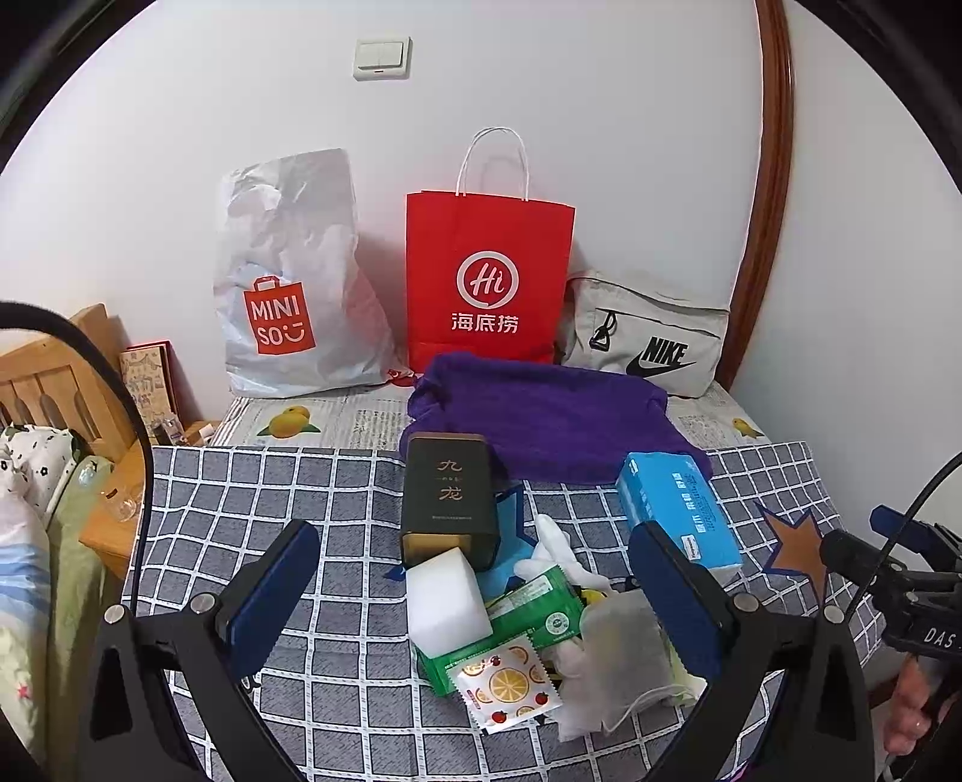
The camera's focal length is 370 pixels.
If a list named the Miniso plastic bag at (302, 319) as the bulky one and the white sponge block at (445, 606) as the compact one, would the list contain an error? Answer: No.
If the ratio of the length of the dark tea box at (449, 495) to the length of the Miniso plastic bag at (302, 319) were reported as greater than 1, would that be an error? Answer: Yes.
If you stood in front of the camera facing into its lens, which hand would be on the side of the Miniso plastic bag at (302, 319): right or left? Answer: Right.
